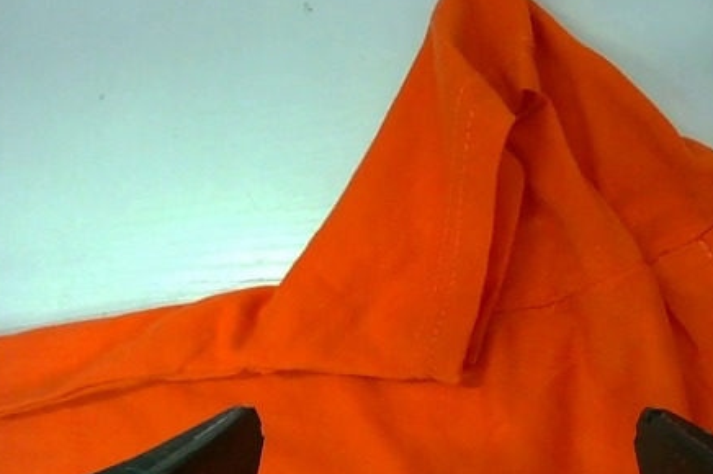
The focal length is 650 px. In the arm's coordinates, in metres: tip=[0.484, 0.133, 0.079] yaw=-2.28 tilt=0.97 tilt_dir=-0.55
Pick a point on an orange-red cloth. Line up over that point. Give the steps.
Orange-red cloth: at (538, 265)
Where the gripper would land: (498, 414)
Offset right in the image ~ 0.015 m
Offset up in the image ~ 0.050 m
Image right, in the arm's axes = (cos(yaw), sin(yaw)) = (cos(-2.28), sin(-2.28)) = (-0.651, -0.759)
Image up, in the arm's axes = (-sin(yaw), cos(yaw)) = (0.759, -0.651)
Move = offset right * image right + offset up * image up = 0.015 * (-0.651, -0.759) + 0.050 * (0.759, -0.651) = (0.028, -0.044) m
New position = tip + move = (0.484, 0.133) + (0.028, -0.044) = (0.512, 0.089) m
Distance to move = sqrt(0.028**2 + (-0.044)**2) = 0.052 m
Lined up to begin with (within 0.02 m)? 0.052 >= 0.02, so no
